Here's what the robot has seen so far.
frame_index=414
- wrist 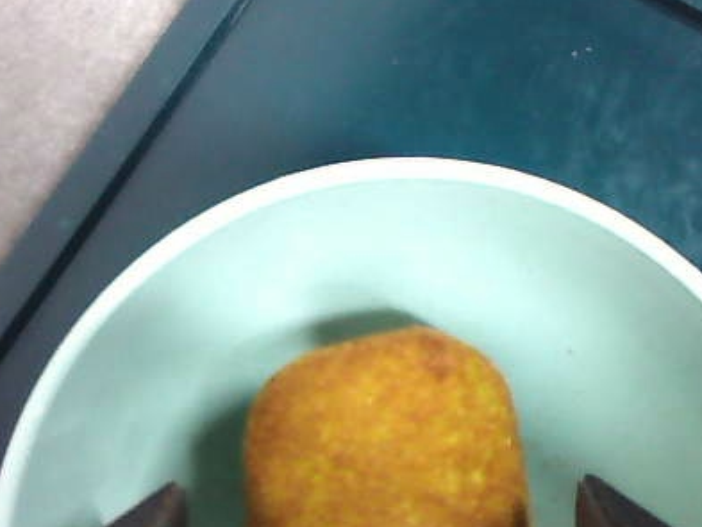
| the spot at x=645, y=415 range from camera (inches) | 5.6 |
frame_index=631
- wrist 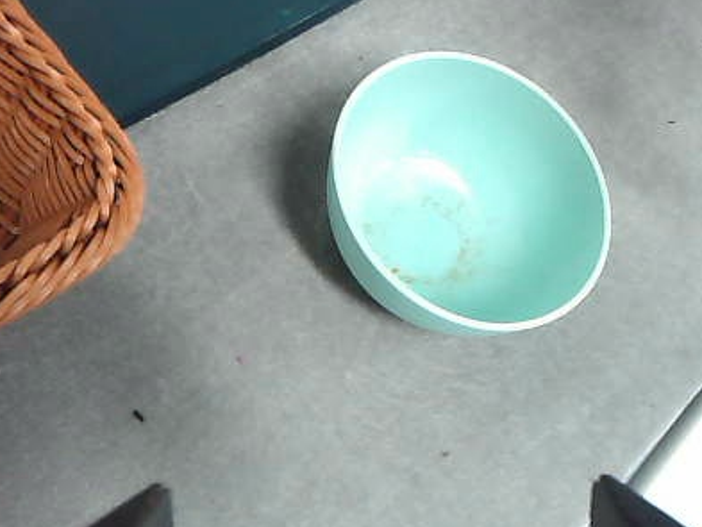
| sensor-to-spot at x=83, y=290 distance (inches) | 12.1 |
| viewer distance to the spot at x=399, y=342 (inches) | 13.5 |
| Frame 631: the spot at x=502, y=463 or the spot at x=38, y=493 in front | spot at x=38, y=493 |
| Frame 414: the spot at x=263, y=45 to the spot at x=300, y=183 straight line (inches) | 3.0 |
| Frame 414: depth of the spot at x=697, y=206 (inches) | 7.2 |
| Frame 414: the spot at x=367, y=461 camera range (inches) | 5.0 |
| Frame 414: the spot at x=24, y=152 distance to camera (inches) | 7.6 |
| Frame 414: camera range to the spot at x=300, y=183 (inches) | 5.2 |
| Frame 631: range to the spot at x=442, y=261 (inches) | 14.4 |
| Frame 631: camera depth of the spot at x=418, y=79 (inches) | 13.2 |
